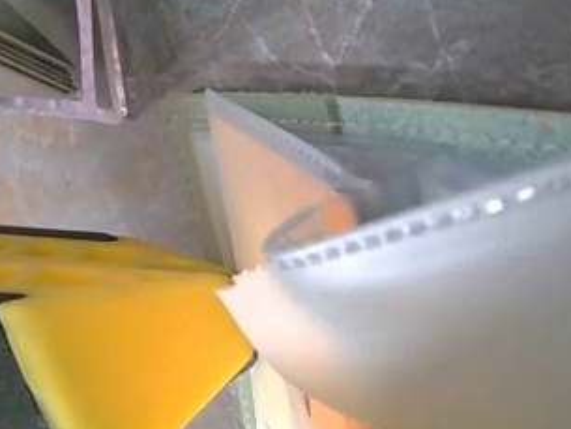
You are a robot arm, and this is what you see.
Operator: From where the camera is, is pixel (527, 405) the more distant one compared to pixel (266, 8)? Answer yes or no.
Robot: no
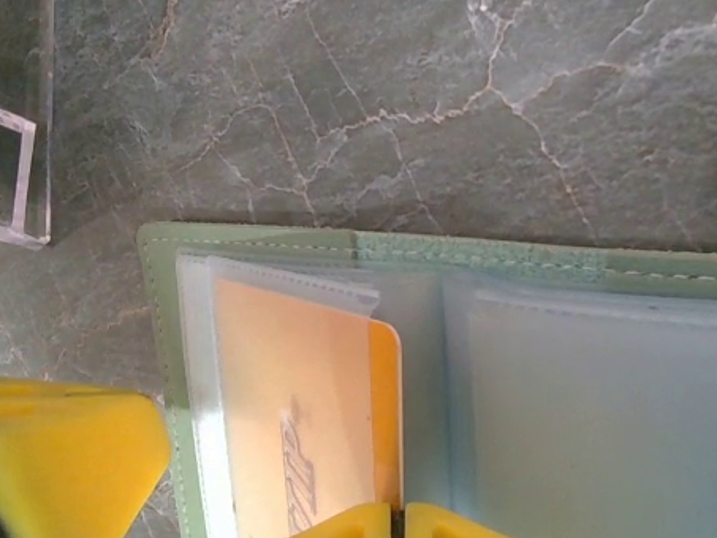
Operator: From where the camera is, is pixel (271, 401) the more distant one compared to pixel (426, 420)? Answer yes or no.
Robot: yes
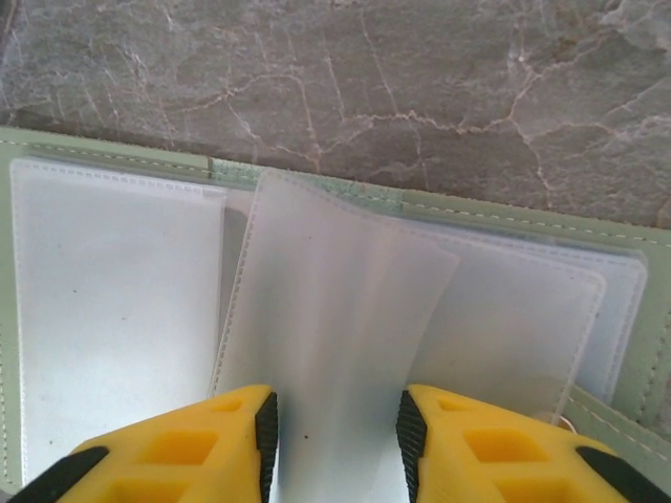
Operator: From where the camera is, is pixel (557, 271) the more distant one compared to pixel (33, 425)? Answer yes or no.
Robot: no
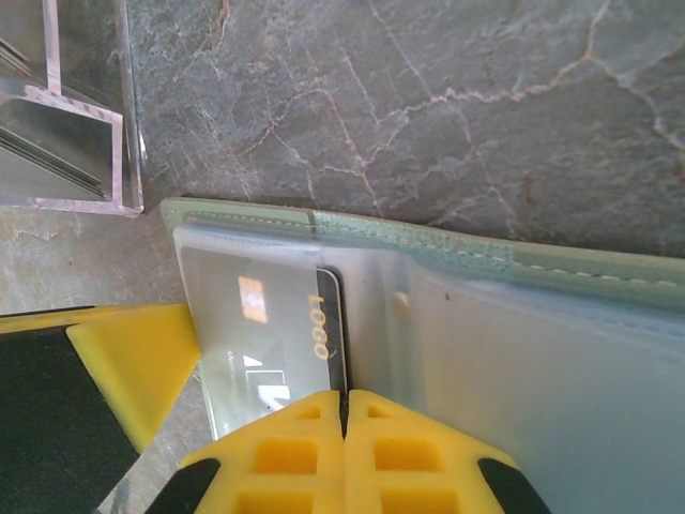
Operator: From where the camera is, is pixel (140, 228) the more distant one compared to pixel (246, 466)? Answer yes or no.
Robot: yes
